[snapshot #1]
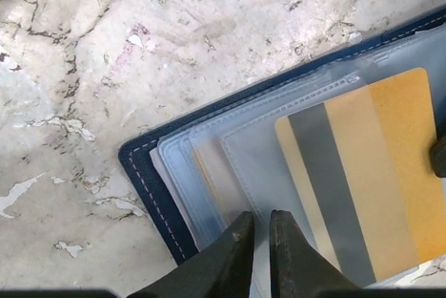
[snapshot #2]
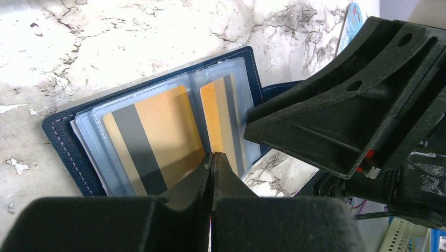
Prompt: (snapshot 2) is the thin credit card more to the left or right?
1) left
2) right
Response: 1

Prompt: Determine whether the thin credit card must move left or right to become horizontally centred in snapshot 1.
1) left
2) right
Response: 1

